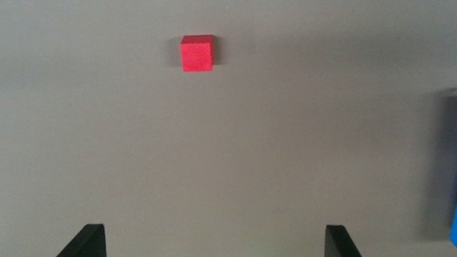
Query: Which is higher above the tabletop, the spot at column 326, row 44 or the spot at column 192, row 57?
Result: the spot at column 192, row 57
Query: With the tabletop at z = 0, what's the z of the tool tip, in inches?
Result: 12.9 inches
